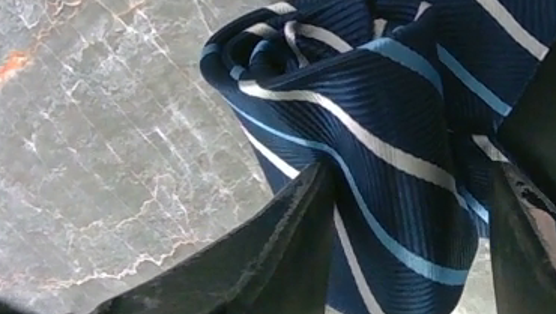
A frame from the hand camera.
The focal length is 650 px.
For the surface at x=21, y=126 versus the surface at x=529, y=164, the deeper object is the surface at x=21, y=126.
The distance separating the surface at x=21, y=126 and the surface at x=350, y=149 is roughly 166 mm.
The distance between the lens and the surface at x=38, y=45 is 225 mm.
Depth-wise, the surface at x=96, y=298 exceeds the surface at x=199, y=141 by 93 mm.
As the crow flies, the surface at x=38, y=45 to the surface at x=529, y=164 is 160 mm.
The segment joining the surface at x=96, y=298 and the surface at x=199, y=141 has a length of 123 mm.
